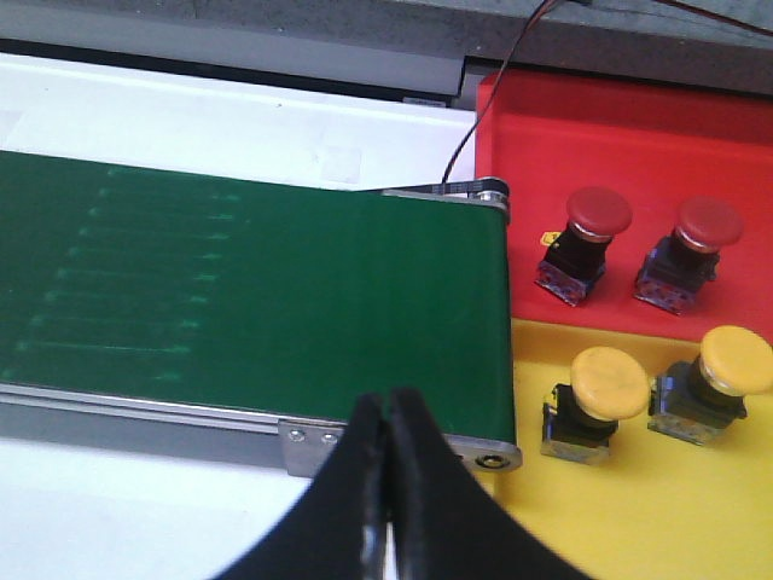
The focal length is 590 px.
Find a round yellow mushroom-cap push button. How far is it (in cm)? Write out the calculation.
Location: (610, 383)
Edges: (571, 383), (649, 383)
Size in the image = 649 - 571 = 78 px
Physical size ≈ 3.7 cm
Distance from the camera = focal length · physical size / size in the image = 590 · 3.7 / 78 = 28.0 cm
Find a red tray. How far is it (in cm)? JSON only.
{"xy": [557, 133], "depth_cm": 51.7}
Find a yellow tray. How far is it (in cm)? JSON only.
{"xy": [674, 508], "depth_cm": 32.9}
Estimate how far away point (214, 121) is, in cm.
49.8
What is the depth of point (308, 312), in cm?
31.0
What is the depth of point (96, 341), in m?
0.29
